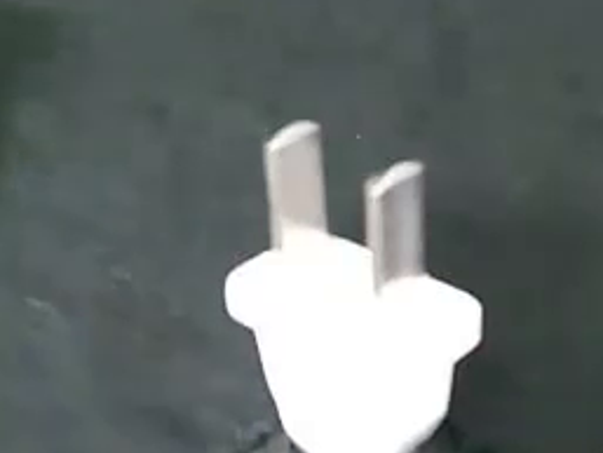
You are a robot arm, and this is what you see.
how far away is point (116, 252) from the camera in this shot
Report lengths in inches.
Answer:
5.1 in
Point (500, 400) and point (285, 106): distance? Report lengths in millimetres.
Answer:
44 mm
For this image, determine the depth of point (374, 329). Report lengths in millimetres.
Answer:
110 mm
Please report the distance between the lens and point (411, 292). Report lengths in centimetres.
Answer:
11.0 cm
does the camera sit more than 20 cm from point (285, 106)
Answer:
no
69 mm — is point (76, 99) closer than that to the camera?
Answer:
no
